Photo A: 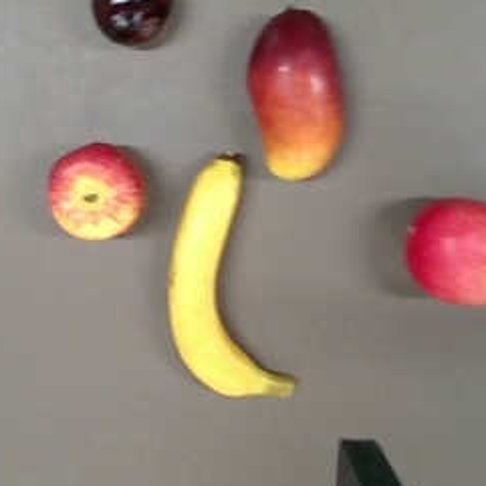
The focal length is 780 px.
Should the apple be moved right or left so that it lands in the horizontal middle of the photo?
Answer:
Right.
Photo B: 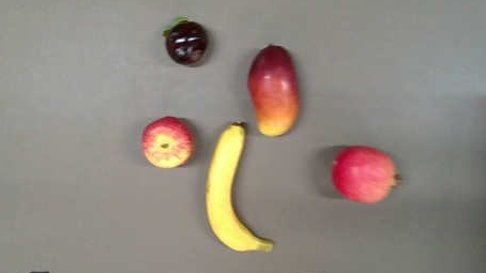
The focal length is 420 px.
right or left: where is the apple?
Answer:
Left.
